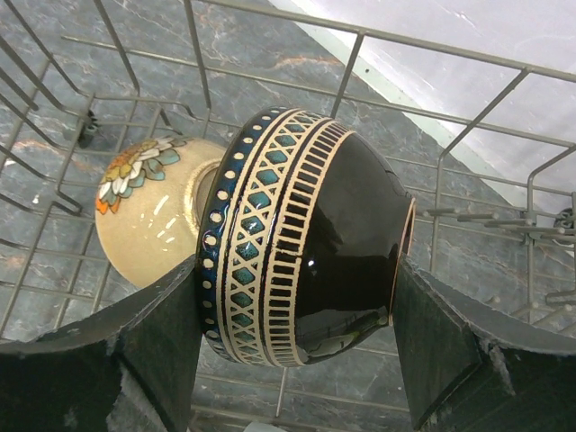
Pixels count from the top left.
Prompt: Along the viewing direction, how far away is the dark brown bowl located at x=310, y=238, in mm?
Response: 118 mm

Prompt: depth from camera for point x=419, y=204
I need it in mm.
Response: 384 mm

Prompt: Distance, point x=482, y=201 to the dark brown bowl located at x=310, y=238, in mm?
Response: 330 mm

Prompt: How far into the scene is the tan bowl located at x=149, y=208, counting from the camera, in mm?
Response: 230 mm

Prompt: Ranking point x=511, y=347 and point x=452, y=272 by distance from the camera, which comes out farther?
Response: point x=452, y=272

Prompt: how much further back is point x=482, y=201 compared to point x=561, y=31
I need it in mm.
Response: 101 mm

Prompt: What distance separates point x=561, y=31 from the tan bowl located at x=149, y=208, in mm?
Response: 324 mm

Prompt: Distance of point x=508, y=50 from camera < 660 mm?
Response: yes

